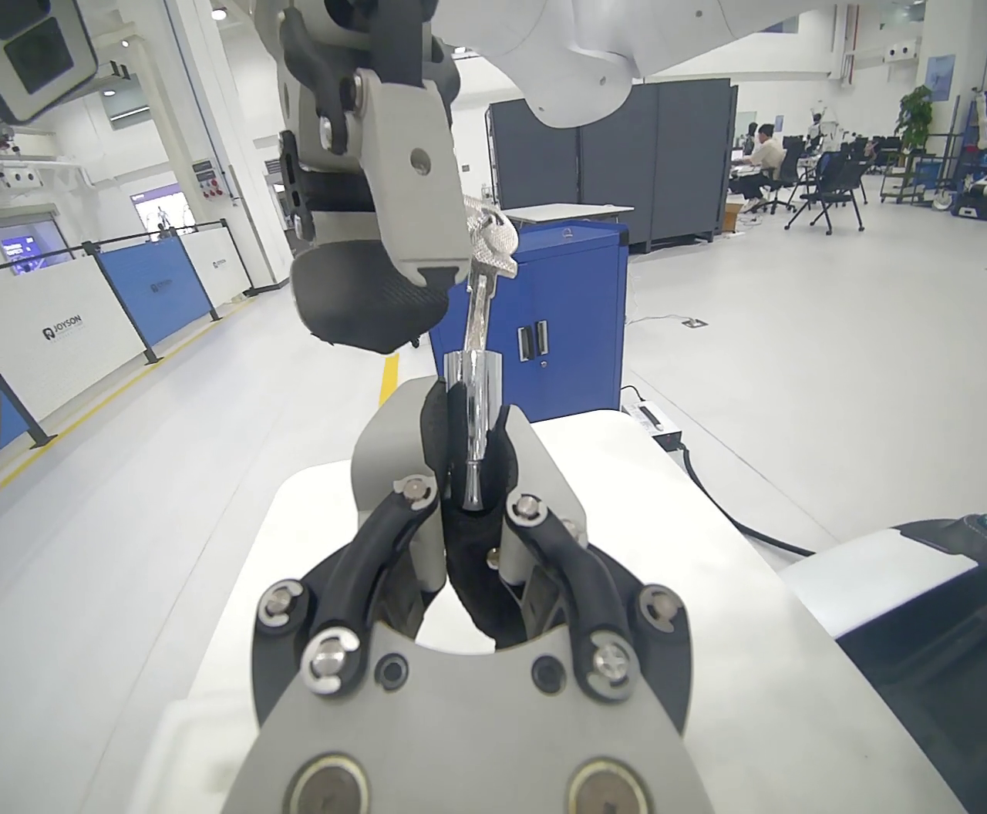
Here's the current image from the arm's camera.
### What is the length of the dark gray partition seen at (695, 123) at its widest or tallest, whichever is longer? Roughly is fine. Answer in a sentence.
I make the dark gray partition seen at (695, 123) about 1451 mm.

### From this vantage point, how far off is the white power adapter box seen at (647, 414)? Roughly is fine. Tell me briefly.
Roughly 1517 mm.

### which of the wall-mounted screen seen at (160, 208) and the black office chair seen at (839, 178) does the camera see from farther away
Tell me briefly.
The wall-mounted screen.

